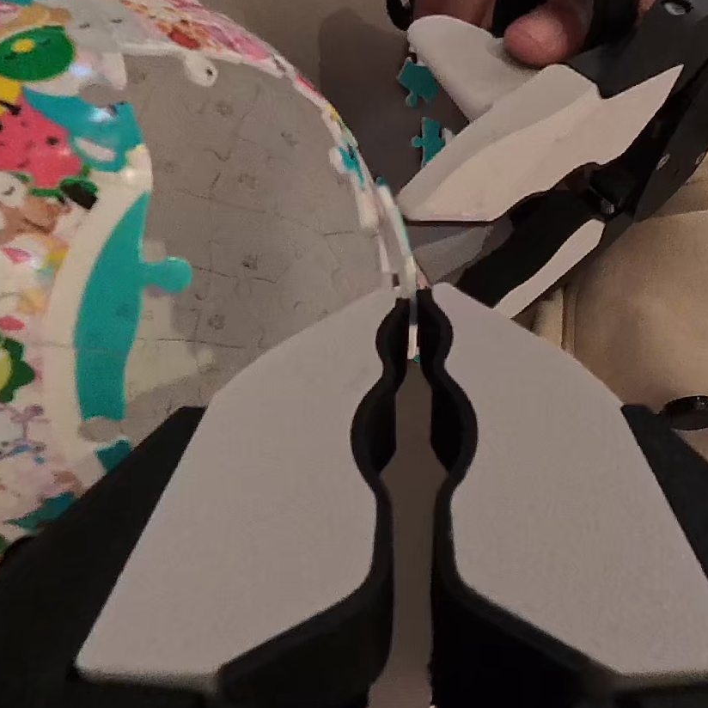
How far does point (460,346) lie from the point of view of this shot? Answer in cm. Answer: 10.6 cm.
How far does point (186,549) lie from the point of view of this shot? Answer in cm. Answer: 7.7 cm.
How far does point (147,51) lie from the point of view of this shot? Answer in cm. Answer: 11.5 cm.
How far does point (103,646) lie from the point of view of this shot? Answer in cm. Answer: 6.8 cm.
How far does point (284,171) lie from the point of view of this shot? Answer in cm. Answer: 12.4 cm.
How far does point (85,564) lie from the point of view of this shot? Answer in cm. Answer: 7.6 cm.
